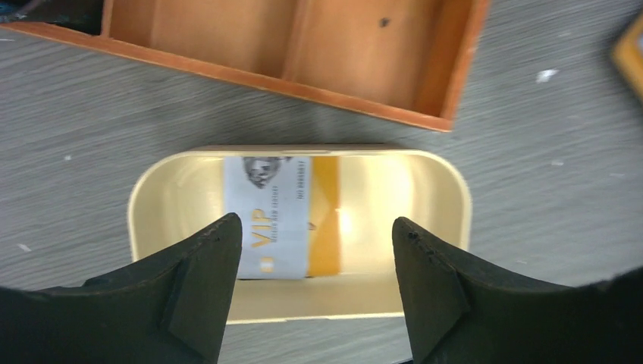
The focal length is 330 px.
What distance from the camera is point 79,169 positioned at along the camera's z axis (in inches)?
8.10

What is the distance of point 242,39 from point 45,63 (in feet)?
0.383

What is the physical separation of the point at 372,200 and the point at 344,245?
0.037 m

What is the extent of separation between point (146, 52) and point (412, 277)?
0.496 feet

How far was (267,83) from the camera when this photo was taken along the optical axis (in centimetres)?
15.8

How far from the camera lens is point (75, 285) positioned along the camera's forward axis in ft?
0.730

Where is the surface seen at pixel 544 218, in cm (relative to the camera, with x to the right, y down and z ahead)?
(16.6, 2.6, 24.1)

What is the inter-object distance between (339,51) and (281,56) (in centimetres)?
3.5

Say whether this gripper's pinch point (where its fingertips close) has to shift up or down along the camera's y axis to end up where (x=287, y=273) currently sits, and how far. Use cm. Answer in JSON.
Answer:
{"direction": "down", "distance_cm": 4.4}

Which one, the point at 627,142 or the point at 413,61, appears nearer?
the point at 413,61

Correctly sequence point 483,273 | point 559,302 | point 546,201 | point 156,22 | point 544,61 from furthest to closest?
point 546,201 → point 544,61 → point 156,22 → point 483,273 → point 559,302

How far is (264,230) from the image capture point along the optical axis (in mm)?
218

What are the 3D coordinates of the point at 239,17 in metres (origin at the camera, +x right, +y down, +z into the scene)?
(-0.048, -0.098, 0.191)

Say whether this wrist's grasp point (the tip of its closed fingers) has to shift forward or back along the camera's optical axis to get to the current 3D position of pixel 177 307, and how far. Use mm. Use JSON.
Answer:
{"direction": "back", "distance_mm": 66}

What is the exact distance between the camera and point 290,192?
0.700 feet

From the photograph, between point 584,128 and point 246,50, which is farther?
point 584,128

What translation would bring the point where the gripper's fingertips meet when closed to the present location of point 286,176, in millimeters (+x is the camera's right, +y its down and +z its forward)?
(-20, -23, 62)

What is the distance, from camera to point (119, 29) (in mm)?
161

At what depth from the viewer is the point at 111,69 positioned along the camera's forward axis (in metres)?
0.195

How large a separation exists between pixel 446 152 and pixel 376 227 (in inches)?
2.75

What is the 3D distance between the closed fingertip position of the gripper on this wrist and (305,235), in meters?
0.075

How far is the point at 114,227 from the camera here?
216mm

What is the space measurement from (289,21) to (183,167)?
109mm

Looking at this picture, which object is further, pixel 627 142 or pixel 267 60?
pixel 627 142

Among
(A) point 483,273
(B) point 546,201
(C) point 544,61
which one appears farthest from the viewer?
(B) point 546,201

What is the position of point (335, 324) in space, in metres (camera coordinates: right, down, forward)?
(0.011, 0.106, 0.247)

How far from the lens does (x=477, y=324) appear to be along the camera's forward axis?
69 mm
